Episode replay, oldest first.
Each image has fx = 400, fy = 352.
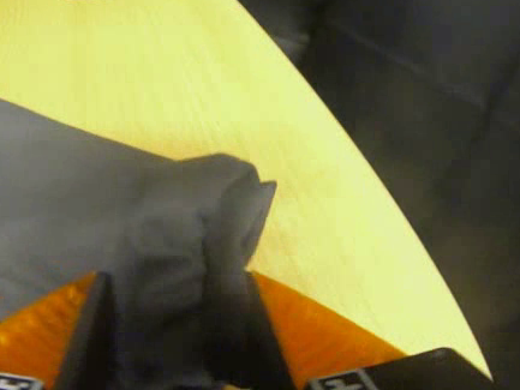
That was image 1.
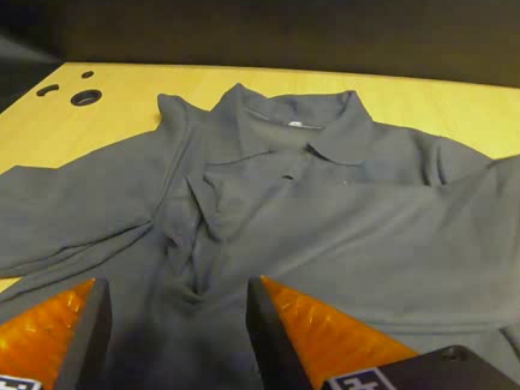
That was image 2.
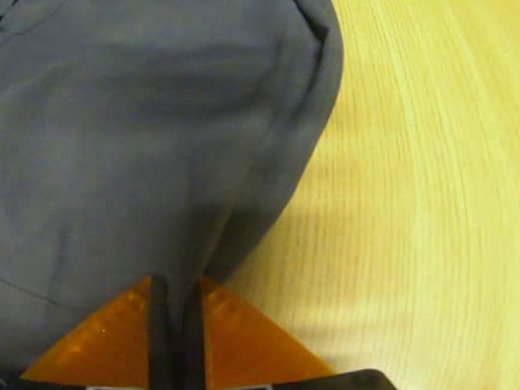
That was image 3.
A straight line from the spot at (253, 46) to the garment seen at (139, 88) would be 3 in long.
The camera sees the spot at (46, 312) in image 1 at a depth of 4 in.
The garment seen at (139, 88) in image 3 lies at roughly 7 in from the camera.
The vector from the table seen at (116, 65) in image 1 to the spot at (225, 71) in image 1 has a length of 3 in.
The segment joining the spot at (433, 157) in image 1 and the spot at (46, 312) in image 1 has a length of 19 in.
